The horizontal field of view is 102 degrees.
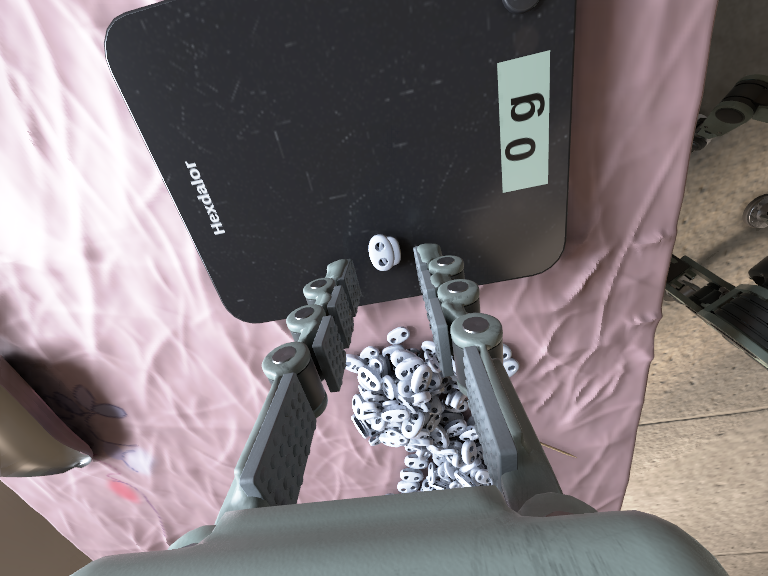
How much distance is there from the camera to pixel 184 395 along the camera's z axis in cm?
26.6

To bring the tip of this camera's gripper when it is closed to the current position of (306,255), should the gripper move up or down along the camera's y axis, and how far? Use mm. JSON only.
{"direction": "up", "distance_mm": 20}

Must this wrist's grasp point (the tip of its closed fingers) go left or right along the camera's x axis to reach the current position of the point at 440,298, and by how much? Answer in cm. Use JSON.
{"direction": "right", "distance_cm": 1.9}

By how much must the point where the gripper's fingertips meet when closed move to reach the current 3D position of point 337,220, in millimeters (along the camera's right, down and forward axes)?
(-28, -39, 30)

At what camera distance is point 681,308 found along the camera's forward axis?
1.000 meters

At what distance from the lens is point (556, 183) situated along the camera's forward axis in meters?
0.168

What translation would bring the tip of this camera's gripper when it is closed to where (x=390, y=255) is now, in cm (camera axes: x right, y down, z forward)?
(0.3, -1.9, 3.1)

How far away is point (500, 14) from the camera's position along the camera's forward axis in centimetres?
13.8

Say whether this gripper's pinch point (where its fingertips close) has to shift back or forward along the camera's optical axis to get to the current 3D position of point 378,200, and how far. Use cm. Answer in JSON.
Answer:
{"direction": "forward", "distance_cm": 2.4}

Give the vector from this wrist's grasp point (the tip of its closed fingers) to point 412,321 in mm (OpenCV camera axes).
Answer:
(20, 25, 79)

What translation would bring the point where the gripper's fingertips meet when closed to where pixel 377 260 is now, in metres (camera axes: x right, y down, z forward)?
(-0.005, -0.016, 0.033)

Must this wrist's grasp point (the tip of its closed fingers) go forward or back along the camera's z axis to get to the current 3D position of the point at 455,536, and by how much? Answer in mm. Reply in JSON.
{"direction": "back", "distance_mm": 113}

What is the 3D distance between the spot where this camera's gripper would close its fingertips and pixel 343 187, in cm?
6.4

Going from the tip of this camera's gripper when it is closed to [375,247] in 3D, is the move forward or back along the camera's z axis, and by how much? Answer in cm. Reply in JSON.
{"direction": "forward", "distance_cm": 3.0}

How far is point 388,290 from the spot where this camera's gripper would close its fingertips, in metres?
0.048

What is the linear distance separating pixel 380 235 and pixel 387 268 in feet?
0.066

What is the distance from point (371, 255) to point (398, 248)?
0.016 meters

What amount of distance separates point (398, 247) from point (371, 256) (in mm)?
17

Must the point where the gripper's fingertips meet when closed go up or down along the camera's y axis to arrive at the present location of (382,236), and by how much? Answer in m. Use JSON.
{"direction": "up", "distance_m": 0.030}

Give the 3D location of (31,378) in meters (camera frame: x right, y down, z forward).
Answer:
(-0.294, 0.076, 0.259)
